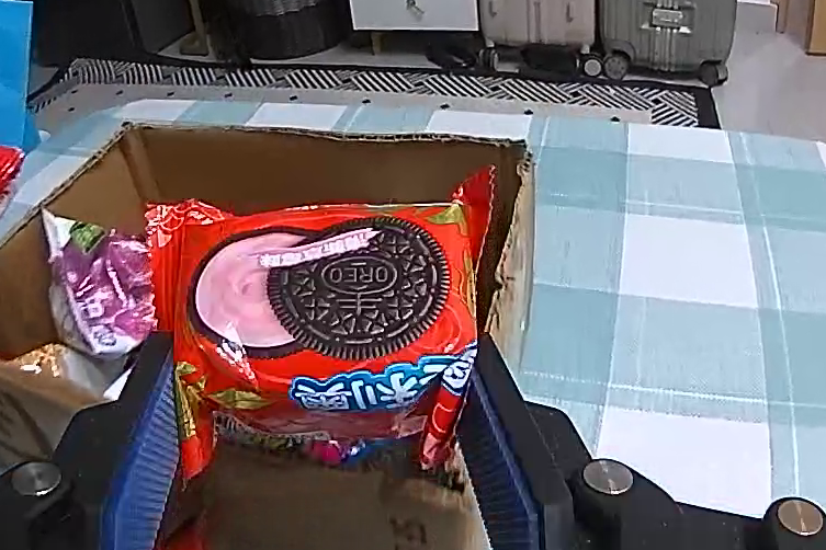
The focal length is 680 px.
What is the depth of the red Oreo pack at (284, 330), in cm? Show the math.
True span: about 5.1 cm
Opposite edges: (175, 342), (475, 309)
Span in the image = sqrt((475 - 175)^2 + (342 - 309)^2) = 302 px
Depth = focal length * true span / span in the image = 680 * 5.1 / 302 = 11.5 cm
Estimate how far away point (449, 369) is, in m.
0.105
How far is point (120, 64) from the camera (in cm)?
222.0
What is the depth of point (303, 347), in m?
0.107
